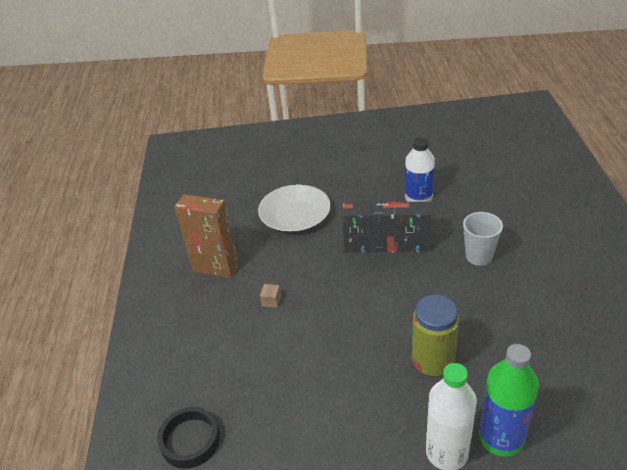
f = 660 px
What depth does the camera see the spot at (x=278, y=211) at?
4.7 ft

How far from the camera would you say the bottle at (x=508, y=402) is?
2.9 ft

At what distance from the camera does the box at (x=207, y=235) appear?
4.0 ft

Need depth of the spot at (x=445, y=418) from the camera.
2.8 ft

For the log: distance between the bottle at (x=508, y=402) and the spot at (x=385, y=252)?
1.6 ft

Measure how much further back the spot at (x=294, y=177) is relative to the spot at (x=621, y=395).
1.6 ft

